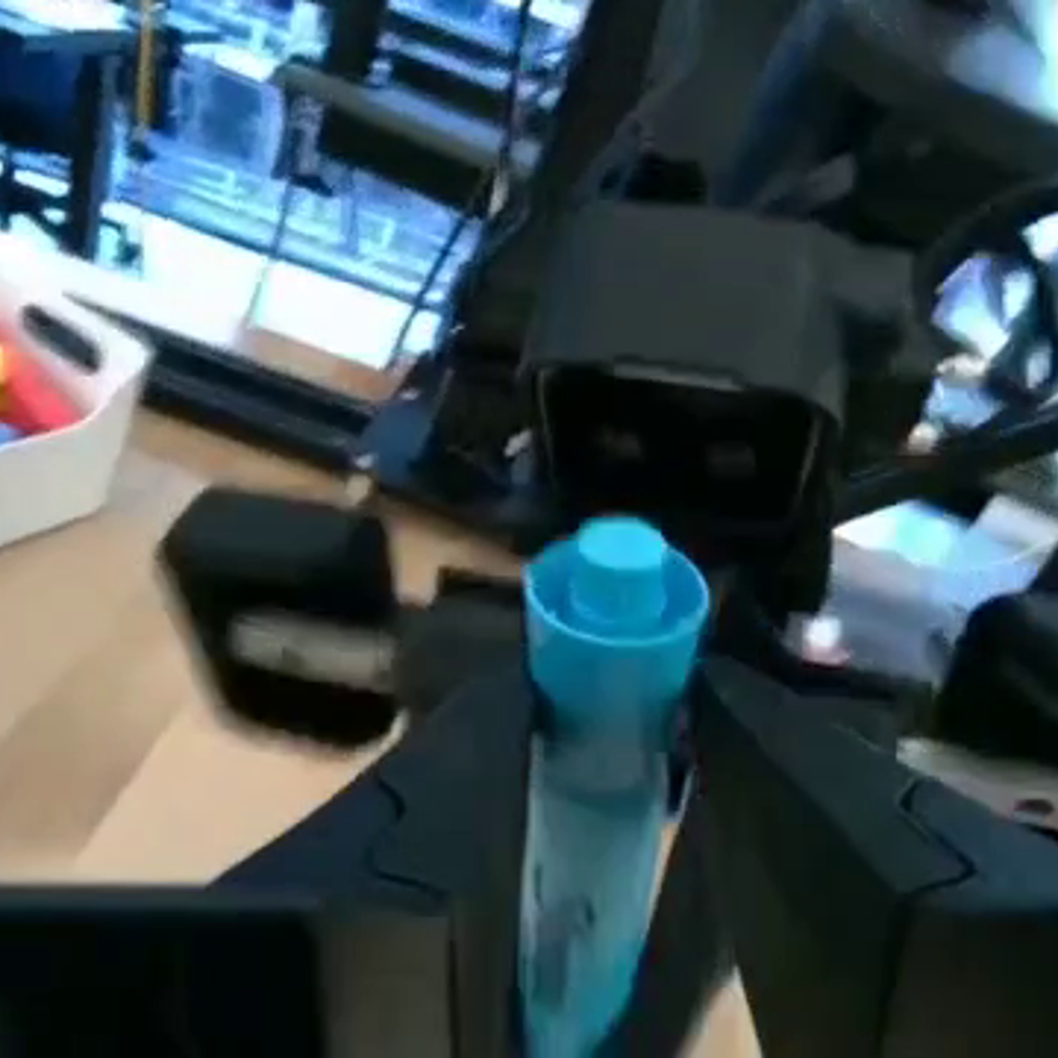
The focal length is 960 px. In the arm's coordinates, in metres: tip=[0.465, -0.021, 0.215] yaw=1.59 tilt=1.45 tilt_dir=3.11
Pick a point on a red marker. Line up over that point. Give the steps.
Red marker: pixel (33, 386)
Going straight down, the gripper lands at: (616, 704)
Error right in the picture ≈ -0.211 m
Error up in the picture ≈ 0.357 m
Picture right, in the arm's axes = (cos(yaw), sin(yaw)) = (cos(1.59), sin(1.59)) = (-0.019, 1.000)
Picture up, in the arm's axes = (-sin(yaw), cos(yaw)) = (-1.000, -0.019)
Move = error right × picture right + error up × picture up = -0.211 × (-0.019, 1.000) + 0.357 × (-1.000, -0.019) = (-0.353, -0.218) m
Goal = tip + move = (0.465, -0.021) + (-0.353, -0.218) = (0.112, -0.239) m
Length of the move = √((-0.353)² + (-0.218)²) = 0.415 m
Lined up already (within 0.02 m)? 0.415 ≥ 0.02, so no
